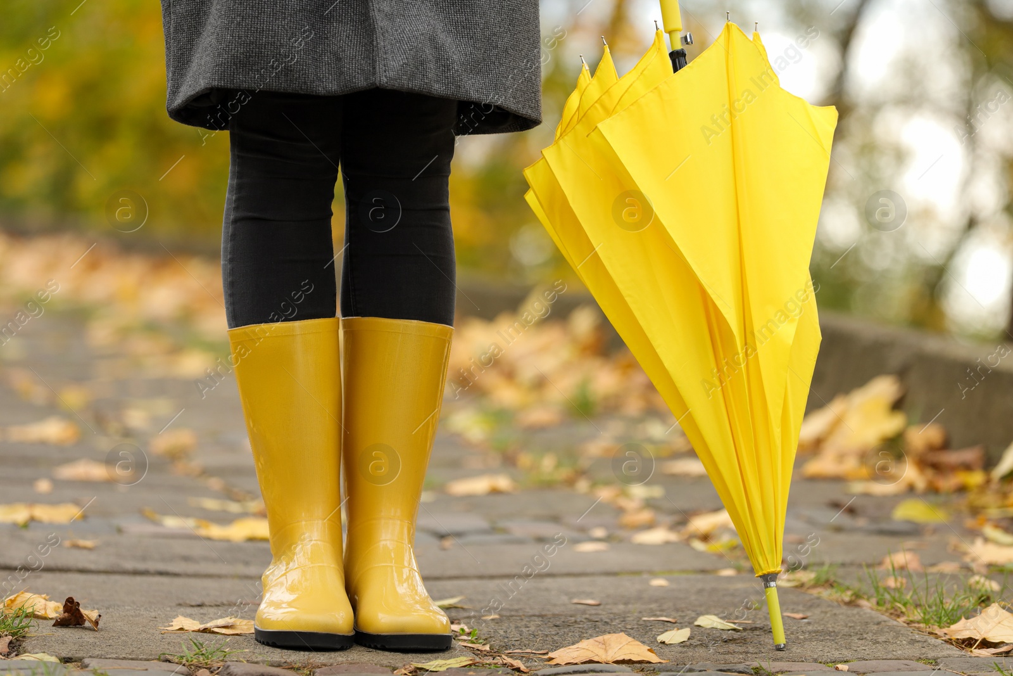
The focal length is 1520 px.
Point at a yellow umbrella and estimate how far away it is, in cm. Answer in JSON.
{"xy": [703, 255], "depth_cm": 154.2}
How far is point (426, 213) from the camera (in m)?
1.725
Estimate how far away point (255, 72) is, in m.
1.585
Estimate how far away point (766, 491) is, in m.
1.581
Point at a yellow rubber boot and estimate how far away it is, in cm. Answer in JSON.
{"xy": [296, 476], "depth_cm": 167.8}
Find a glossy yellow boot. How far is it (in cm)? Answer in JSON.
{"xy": [390, 476], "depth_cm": 170.9}
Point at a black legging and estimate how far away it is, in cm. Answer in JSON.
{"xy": [374, 201], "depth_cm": 171.1}
